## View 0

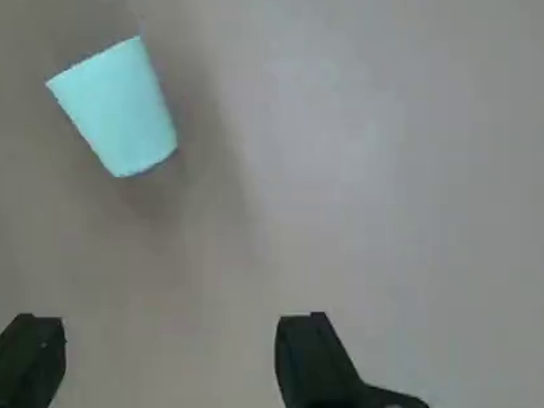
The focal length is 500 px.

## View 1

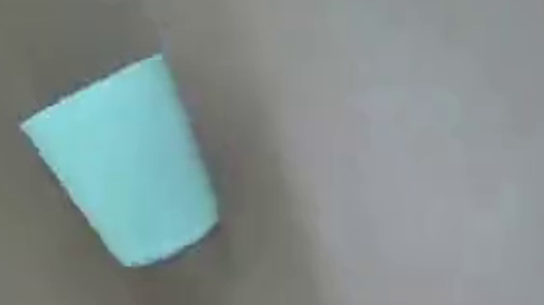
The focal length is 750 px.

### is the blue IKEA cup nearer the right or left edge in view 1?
Left

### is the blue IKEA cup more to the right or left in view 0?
Left

